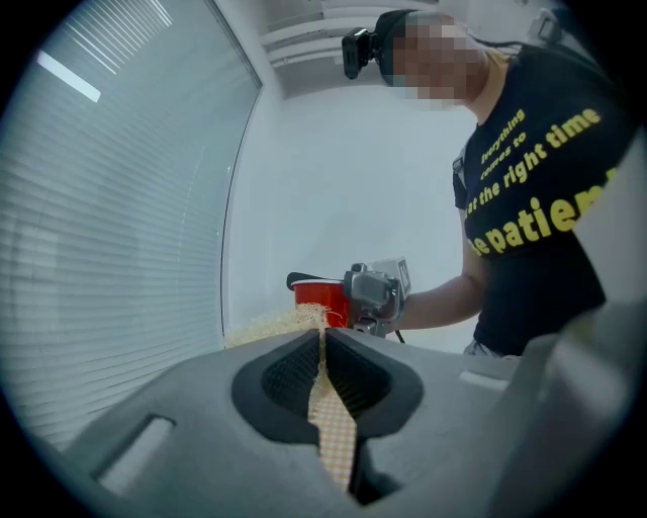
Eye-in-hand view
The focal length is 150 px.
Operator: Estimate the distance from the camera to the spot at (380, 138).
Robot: 776 mm
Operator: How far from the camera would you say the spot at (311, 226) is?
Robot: 767 mm
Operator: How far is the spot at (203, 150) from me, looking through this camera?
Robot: 396 mm
